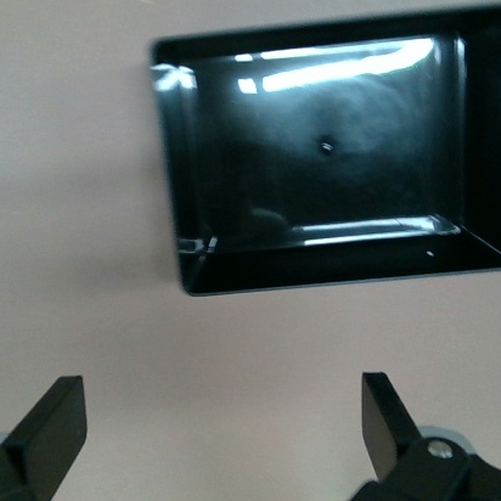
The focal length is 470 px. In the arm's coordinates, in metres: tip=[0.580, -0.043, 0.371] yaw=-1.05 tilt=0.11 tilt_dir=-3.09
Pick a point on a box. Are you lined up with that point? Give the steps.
Box: at (337, 148)
Going straight down, the gripper lands at: (259, 190)
Error right in the picture ≈ 0.088 m
Error up in the picture ≈ 0.046 m
Picture right, in the arm's axes = (cos(yaw), sin(yaw)) = (cos(-1.05), sin(-1.05)) = (0.498, -0.867)
Picture up, in the arm's axes = (-sin(yaw), cos(yaw)) = (0.867, 0.498)
Move = error right * picture right + error up * picture up = 0.088 * (0.498, -0.867) + 0.046 * (0.867, 0.498) = (0.084, -0.053) m
New position = tip + move = (0.580, -0.043) + (0.084, -0.053) = (0.664, -0.096) m
Distance to move = sqrt(0.084^2 + (-0.053)^2) = 0.099 m
Lined up (within 0.02 m)? 0.099 >= 0.02, so no
